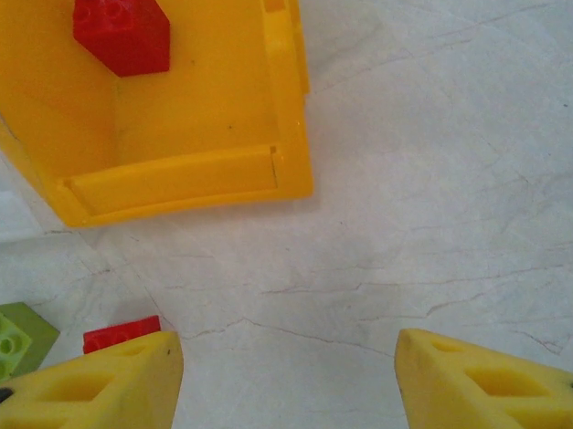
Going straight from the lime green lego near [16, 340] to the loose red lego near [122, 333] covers 2.3 in.
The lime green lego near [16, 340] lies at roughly 7.0 in from the camera.
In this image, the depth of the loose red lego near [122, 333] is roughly 6.8 in.
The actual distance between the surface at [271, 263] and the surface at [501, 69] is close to 6.0 in.
